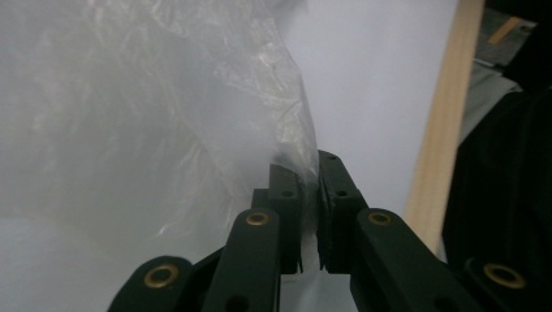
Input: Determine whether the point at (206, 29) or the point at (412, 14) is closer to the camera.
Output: point at (206, 29)
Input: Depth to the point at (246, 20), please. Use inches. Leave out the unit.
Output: 6.3
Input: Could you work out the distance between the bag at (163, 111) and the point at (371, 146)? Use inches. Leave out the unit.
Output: 4.1
